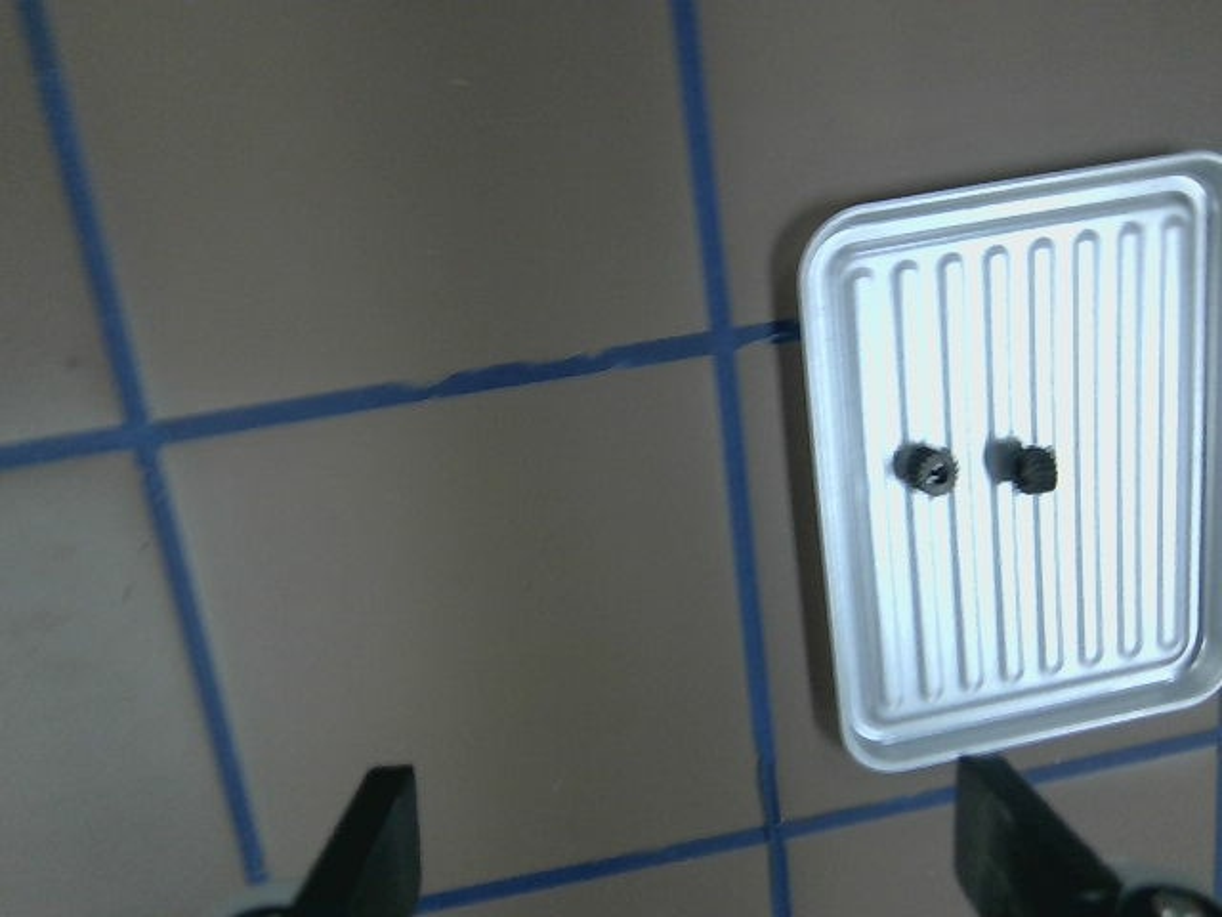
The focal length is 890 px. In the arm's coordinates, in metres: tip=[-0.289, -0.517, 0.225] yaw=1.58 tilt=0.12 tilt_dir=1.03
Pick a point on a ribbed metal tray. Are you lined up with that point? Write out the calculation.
Ribbed metal tray: pixel (986, 323)
Going straight down, the gripper lands at: (589, 501)
Error right in the picture ≈ 0.175 m
Error up in the picture ≈ 0.071 m
Picture right, in the arm's axes = (cos(yaw), sin(yaw)) = (cos(1.58), sin(1.58)) = (-0.009, 1.000)
Picture up, in the arm's axes = (-sin(yaw), cos(yaw)) = (-1.000, -0.009)
Move = error right × picture right + error up × picture up = 0.175 × (-0.009, 1.000) + 0.071 × (-1.000, -0.009) = (-0.073, 0.174) m
New position = tip + move = (-0.289, -0.517) + (-0.073, 0.174) = (-0.362, -0.343) m
Distance to move = √((-0.073)² + 0.174²) = 0.189 m
Lined up (within 0.02 m)? 0.189 ≥ 0.02, so no
